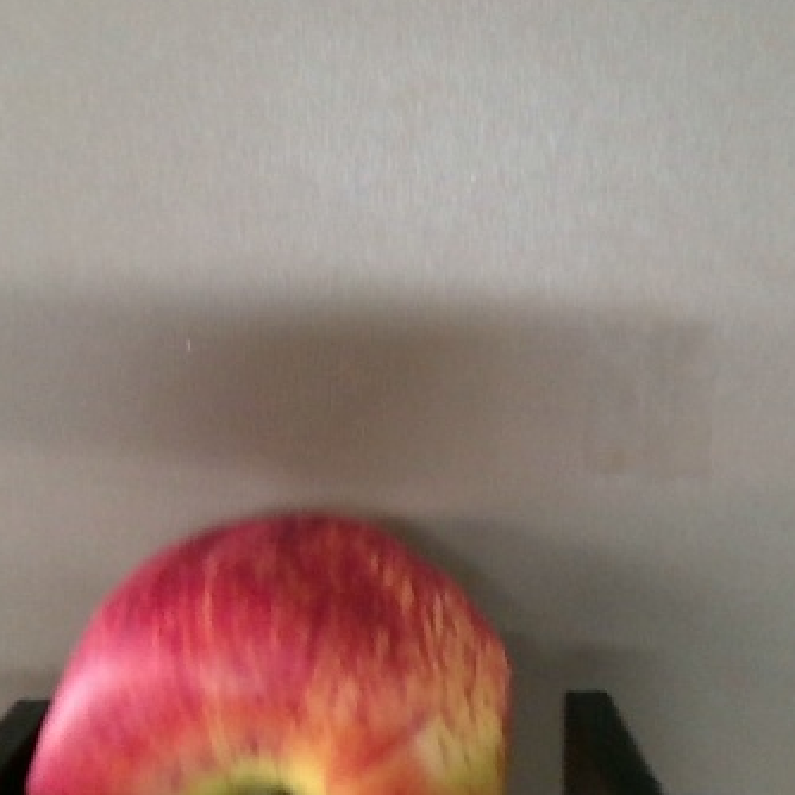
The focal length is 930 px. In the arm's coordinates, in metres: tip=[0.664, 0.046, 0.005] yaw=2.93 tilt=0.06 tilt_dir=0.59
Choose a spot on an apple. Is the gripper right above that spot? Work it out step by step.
Apple: at (270, 758)
Going straight down, the gripper lands at: (318, 723)
Error right in the image: about -0.001 m
Error up in the image: about 0.022 m (measured parallel to the ground, though from here the point appears below the landing spot)
Image right, in the arm's axes = (cos(yaw), sin(yaw)) = (cos(2.93), sin(2.93)) = (-0.978, 0.210)
Image up, in the arm's axes = (-sin(yaw), cos(yaw)) = (-0.210, -0.978)
Move = error right * image right + error up * image up = -0.001 * (-0.978, 0.210) + 0.022 * (-0.210, -0.978) = (-0.004, -0.022) m
New position = tip + move = (0.664, 0.046) + (-0.004, -0.022) = (0.660, 0.024) m
Distance to move = sqrt((-0.004)^2 + (-0.022)^2) = 0.022 m
Lined up (within 0.02 m)? 0.022 >= 0.02, so no
